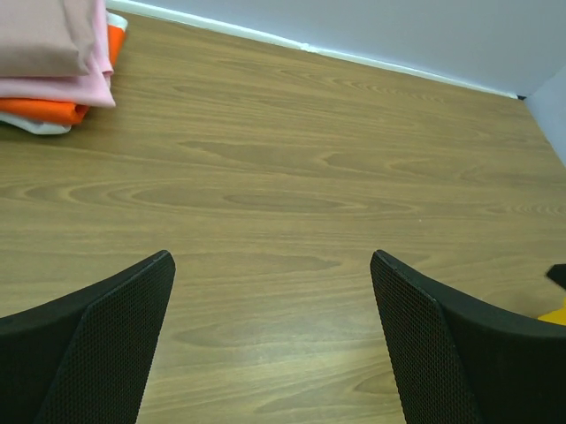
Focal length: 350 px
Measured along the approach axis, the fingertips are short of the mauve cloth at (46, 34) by 0.24 m.
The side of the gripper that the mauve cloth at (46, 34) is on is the left.
